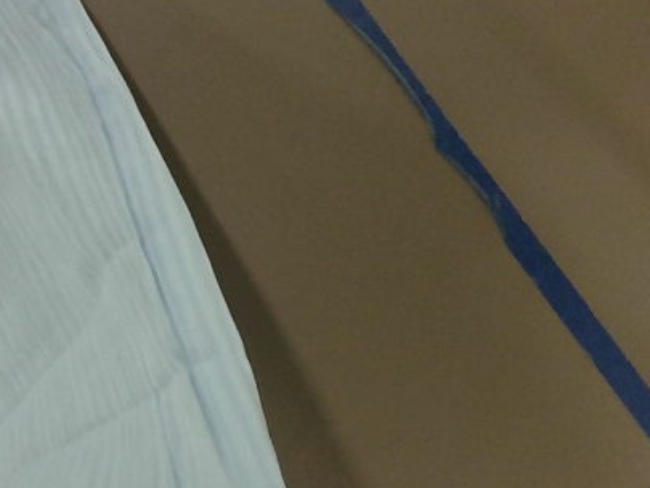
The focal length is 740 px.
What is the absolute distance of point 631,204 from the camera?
25.8cm

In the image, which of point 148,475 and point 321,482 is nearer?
point 148,475

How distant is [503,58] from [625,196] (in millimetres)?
62

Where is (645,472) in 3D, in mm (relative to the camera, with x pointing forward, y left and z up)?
(261, -109, -78)

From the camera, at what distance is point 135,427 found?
24.3cm

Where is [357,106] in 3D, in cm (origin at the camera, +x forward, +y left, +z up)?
(26.9, -1.1, 4.9)

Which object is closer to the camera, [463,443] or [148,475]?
[148,475]

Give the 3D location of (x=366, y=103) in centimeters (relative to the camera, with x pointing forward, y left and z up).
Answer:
(26.8, -1.5, 5.0)

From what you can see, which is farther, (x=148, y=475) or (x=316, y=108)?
(x=316, y=108)

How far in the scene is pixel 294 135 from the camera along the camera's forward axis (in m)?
0.272

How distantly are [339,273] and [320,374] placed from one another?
38 millimetres

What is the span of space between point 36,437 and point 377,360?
12.5 centimetres

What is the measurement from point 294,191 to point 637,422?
0.468ft

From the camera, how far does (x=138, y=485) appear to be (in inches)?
9.39

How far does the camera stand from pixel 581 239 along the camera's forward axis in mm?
261

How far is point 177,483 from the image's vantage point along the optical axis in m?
0.231

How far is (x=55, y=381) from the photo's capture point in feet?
0.834

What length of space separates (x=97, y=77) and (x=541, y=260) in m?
0.176

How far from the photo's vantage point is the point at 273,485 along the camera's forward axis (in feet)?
0.726

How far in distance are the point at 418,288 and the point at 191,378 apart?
0.086m

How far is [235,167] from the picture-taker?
0.275 metres
